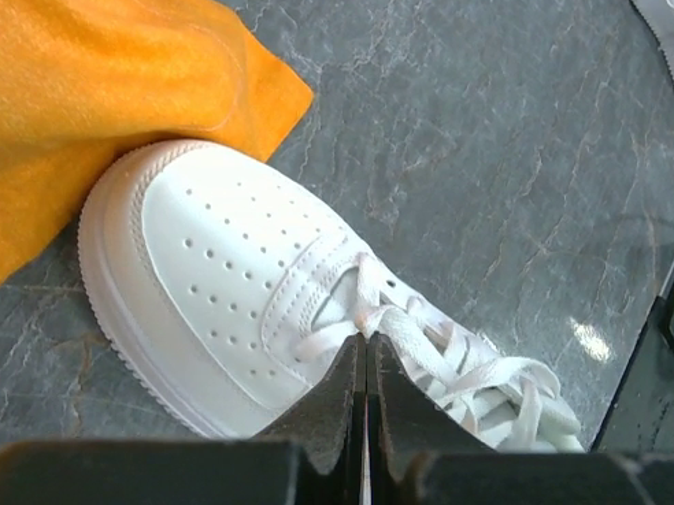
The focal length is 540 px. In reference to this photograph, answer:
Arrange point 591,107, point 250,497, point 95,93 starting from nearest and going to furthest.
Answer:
point 250,497 < point 95,93 < point 591,107

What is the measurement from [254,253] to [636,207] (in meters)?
0.38

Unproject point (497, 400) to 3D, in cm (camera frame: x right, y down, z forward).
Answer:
(5.9, 5.4, 18.9)

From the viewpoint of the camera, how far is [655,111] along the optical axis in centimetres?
47.6

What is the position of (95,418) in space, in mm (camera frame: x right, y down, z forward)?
(-95, 65, 214)

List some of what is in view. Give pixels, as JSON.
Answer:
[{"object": "lace", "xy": [400, 323]}]

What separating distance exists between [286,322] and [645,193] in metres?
0.40

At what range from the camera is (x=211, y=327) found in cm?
19.0

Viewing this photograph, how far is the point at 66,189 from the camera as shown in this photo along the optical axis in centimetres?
19.8

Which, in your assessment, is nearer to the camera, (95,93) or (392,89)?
(95,93)

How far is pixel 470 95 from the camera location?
34.6cm

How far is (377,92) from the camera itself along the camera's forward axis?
1.002 feet

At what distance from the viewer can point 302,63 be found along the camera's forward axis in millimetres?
281

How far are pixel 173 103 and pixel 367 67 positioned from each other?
0.15m

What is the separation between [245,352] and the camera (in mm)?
192

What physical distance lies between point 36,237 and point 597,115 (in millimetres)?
402

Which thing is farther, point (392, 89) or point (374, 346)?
point (392, 89)

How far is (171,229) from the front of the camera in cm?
18.6
